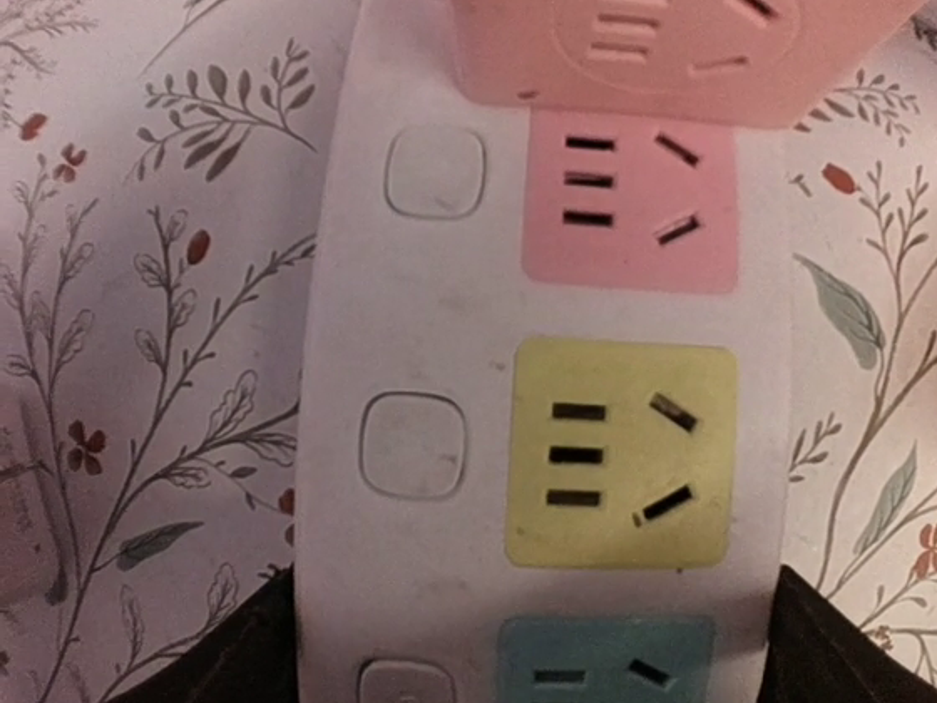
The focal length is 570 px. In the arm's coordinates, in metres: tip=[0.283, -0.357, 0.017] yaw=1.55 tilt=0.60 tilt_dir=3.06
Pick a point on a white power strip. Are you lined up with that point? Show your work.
White power strip: pixel (507, 568)
Where the gripper would land if lowered straight down: (532, 605)
Error right in the picture ~ -0.004 m
Error up in the picture ~ 0.013 m
Picture right, in the arm's axes = (cos(yaw), sin(yaw)) = (cos(1.55), sin(1.55)) = (0.021, 1.000)
Picture up, in the arm's axes = (-sin(yaw), cos(yaw)) = (-1.000, 0.021)
Move = error right * picture right + error up * picture up = -0.004 * (0.021, 1.000) + 0.013 * (-1.000, 0.021) = (-0.013, -0.004) m
Goal = tip + move = (0.283, -0.357) + (-0.013, -0.004) = (0.270, -0.361) m
Length of the move = sqrt((-0.013)**2 + (-0.004)**2) = 0.014 m
Lined up (within 0.02 m)? 0.014 < 0.02, so yes
